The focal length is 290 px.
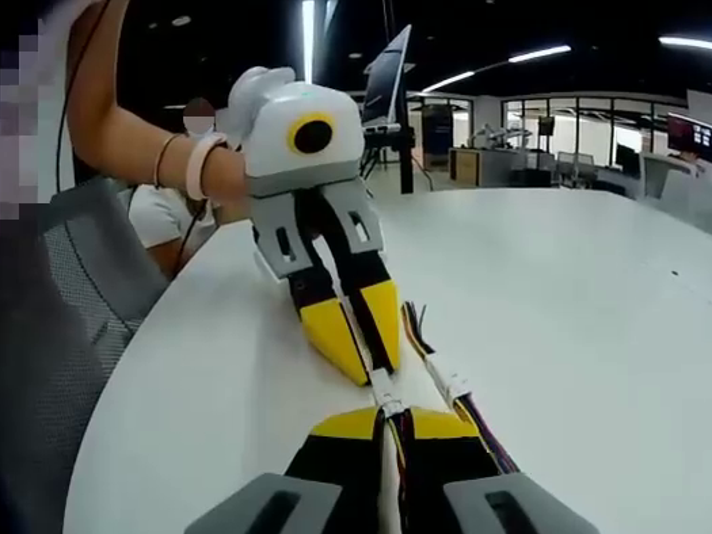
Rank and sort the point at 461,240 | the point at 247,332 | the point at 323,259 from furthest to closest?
the point at 461,240 → the point at 323,259 → the point at 247,332

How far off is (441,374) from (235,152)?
222 millimetres

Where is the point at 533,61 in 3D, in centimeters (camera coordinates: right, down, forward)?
(298.6, -378.9, 339.2)

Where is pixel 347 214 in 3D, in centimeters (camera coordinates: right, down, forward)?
(-0.6, -3.4, 18.4)

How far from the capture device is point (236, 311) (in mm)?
233

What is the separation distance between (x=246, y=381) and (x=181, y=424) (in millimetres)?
51

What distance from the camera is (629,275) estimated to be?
0.674 feet

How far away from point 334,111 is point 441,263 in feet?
0.606

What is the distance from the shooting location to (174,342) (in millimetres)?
197

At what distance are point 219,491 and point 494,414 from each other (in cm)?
13.6

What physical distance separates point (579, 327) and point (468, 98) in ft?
22.083

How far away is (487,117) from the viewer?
5.230 meters

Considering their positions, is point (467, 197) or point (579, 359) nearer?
point (579, 359)

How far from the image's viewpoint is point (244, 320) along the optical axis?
21.9 cm

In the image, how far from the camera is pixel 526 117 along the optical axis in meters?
4.835

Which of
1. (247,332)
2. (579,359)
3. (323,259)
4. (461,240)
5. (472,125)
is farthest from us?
(472,125)

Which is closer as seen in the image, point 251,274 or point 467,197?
point 251,274

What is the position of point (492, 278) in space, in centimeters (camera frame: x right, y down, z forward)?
(12.2, 0.9, 23.6)

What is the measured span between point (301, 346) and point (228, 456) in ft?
0.292

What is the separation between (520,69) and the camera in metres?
3.876

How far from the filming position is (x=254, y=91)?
5.73 inches

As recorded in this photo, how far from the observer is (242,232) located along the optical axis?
0.483 metres
